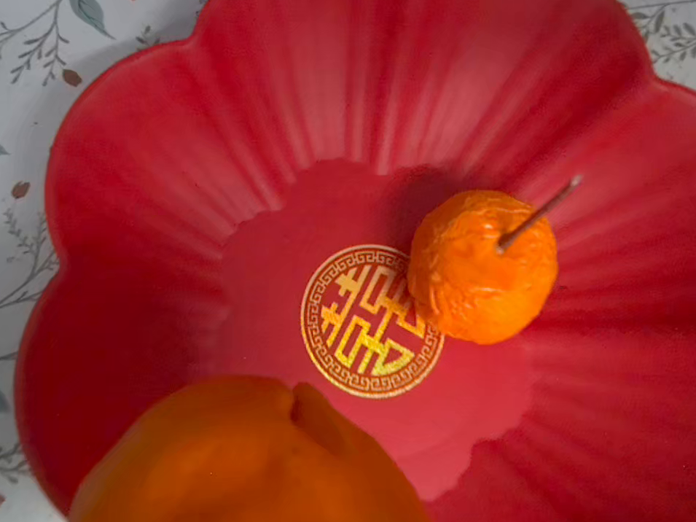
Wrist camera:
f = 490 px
Between point (418, 168) and point (103, 384), which is further from where the shot was taken?
Point (418, 168).
Between point (548, 399) and point (122, 460), which is further from where the shot was taken?
Point (548, 399).
Between point (219, 449) and point (229, 265), which is further from where the shot was taken?
Point (229, 265).
